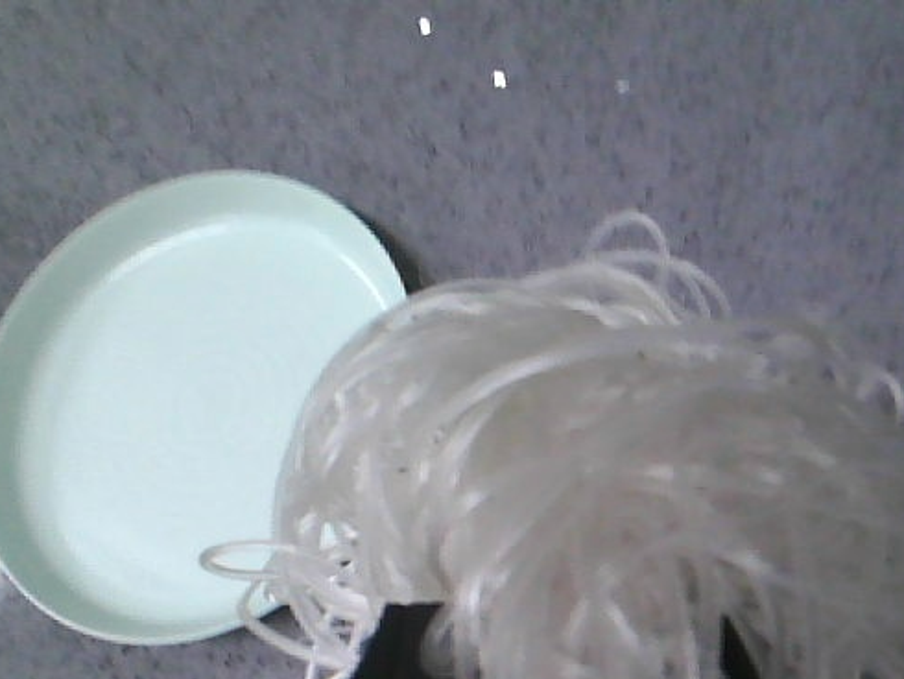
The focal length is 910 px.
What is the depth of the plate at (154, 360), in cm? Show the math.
Actual size ≈ 19.0 cm
Edges: (49, 613), (269, 176)
Size in the image = √((269 - 49)² + (613 - 176)²) = 489 px
Distance from the camera = focal length · actual size / size in the image = 910 · 19.0 / 489 = 35.4 cm
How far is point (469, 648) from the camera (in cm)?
9.7
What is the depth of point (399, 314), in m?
0.189
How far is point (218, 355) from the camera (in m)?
0.371
